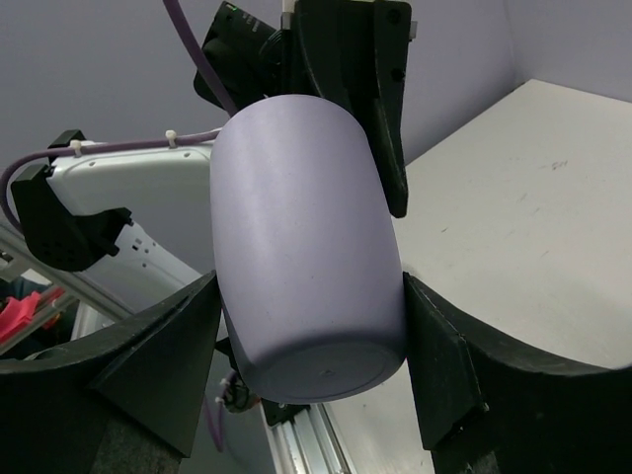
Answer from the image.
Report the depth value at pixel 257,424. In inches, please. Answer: 23.4 inches
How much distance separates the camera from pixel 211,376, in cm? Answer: 71.0 centimetres
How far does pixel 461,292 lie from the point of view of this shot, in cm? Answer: 58.0 centimetres
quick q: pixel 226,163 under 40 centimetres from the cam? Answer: Yep
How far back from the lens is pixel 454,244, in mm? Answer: 645 millimetres
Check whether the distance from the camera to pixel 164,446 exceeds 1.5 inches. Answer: Yep
